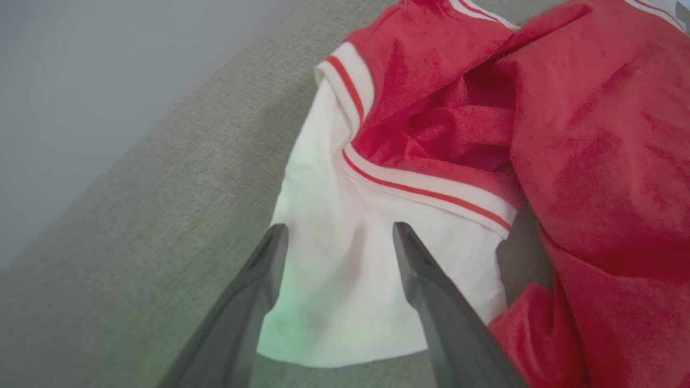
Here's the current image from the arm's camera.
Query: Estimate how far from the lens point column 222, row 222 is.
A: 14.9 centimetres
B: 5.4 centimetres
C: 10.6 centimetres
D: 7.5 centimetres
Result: A
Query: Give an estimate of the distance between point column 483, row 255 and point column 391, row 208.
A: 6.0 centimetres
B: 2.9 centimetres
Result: A
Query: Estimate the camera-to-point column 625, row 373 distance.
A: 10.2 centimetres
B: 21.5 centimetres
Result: A
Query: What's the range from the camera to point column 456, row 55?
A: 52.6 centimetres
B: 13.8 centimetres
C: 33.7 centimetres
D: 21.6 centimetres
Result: B
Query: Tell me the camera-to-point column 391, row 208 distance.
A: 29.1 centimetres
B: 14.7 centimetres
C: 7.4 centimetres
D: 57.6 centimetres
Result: B
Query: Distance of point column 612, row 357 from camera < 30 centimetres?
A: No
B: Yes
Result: B
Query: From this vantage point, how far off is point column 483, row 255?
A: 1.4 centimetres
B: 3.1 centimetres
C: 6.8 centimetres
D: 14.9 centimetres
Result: D
